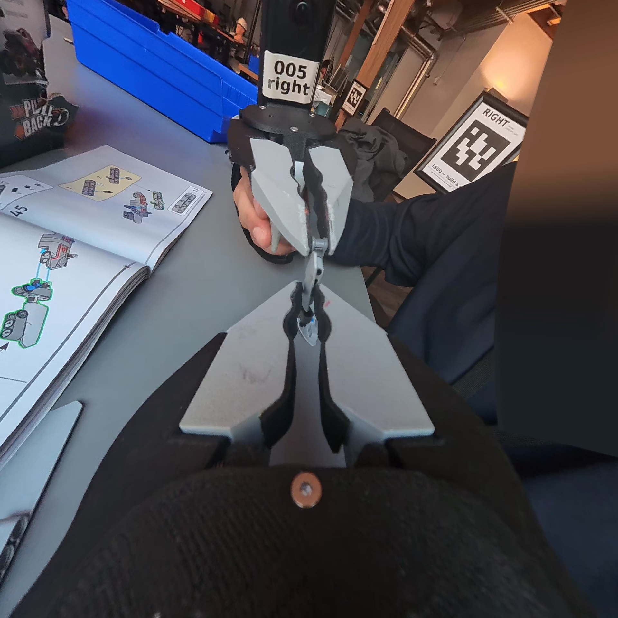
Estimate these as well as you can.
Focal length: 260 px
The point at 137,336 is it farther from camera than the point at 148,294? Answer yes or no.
No.

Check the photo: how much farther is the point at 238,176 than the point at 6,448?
6.2 inches.

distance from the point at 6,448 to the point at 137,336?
3.0 inches.

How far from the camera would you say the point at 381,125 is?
52.3 inches.

